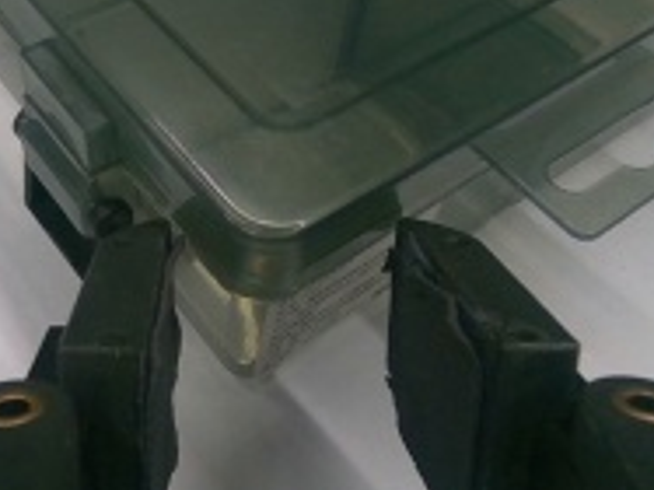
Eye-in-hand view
The spot at pixel (403, 218) appears at a camera distance of 9.3 centimetres.
Of the spot at pixel (512, 432) and the spot at pixel (64, 253), the more remote from the camera is the spot at pixel (64, 253).
Taking depth into account, the spot at pixel (403, 218) and the spot at pixel (568, 64) are 3.6 centimetres apart.
Measured point to point, the spot at pixel (257, 428) and the spot at pixel (512, 432) are 6.3 centimetres apart.
